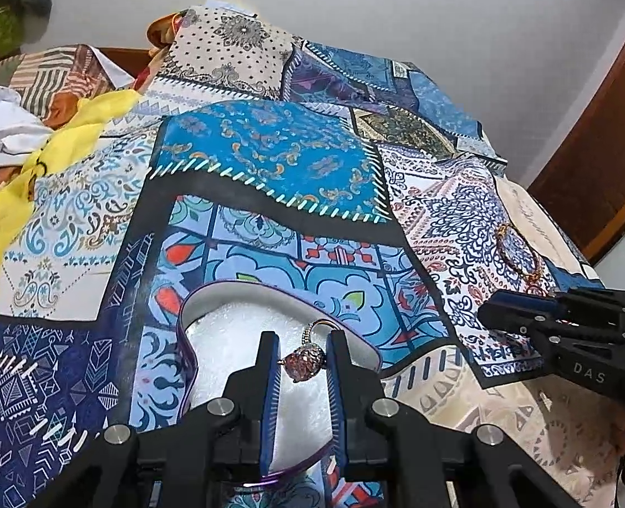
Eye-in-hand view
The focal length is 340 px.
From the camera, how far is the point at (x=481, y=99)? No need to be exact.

about 161 centimetres

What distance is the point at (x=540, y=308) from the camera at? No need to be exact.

about 19 centimetres

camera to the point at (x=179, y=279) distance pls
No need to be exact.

about 19 centimetres

